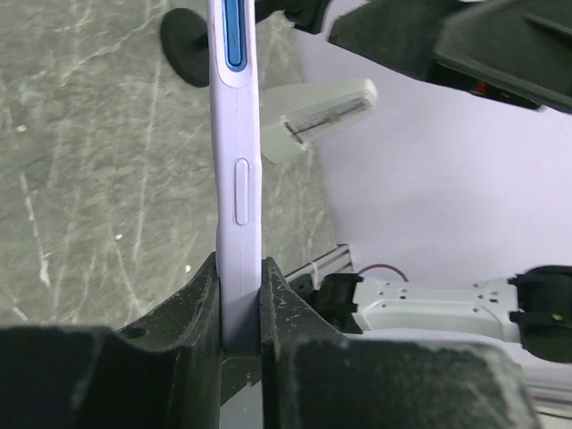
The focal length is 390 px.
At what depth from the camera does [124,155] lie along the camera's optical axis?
0.439m

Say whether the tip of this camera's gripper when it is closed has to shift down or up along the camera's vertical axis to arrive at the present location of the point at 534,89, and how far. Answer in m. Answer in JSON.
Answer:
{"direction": "up", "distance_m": 0.066}

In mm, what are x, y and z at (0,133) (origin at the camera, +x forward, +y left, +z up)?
(332, 259, 74)

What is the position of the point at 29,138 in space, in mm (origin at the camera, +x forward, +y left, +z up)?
(353, 246, 73)

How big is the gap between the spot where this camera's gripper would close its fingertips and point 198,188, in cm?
40.1

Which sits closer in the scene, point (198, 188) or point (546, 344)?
point (546, 344)

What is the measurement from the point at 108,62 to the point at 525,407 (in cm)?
50.1

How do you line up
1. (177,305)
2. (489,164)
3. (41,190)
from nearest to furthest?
1. (177,305)
2. (41,190)
3. (489,164)

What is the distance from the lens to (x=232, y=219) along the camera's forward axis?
0.103 metres

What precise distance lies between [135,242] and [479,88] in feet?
1.211

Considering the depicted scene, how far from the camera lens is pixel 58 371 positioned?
3.1cm

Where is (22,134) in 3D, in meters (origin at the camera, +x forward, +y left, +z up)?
(0.348, 0.249, 0.076)

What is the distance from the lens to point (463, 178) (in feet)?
2.402

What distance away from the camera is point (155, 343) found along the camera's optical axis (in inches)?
2.67

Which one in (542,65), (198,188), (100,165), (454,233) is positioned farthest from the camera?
(454,233)

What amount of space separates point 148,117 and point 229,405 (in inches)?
15.59

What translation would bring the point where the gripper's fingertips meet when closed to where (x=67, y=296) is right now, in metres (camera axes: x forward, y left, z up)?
(0.215, 0.199, -0.062)

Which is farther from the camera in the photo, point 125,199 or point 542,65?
point 125,199

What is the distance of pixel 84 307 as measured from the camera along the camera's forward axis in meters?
0.376

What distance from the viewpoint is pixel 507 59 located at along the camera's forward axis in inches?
5.86

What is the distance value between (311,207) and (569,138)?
17.40 inches

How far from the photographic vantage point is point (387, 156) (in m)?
0.798

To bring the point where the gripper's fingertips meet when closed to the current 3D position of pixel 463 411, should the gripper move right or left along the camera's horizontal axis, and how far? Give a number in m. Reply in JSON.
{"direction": "right", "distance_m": 0.029}

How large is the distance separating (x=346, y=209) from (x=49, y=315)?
2.084ft

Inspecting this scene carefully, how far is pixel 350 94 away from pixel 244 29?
502 mm

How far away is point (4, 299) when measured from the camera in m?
0.319
